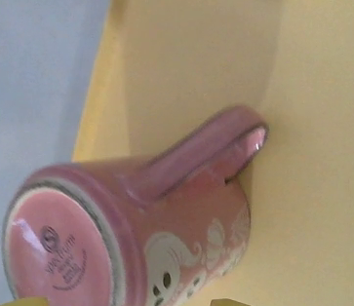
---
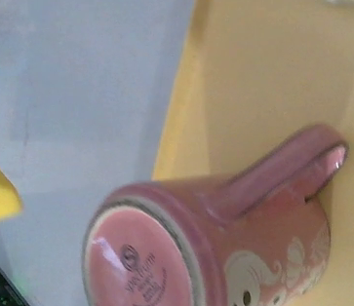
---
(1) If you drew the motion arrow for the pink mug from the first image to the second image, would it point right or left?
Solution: Right.
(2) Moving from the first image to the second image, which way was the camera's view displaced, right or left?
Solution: Left.
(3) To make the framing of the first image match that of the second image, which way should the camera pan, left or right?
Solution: Left.
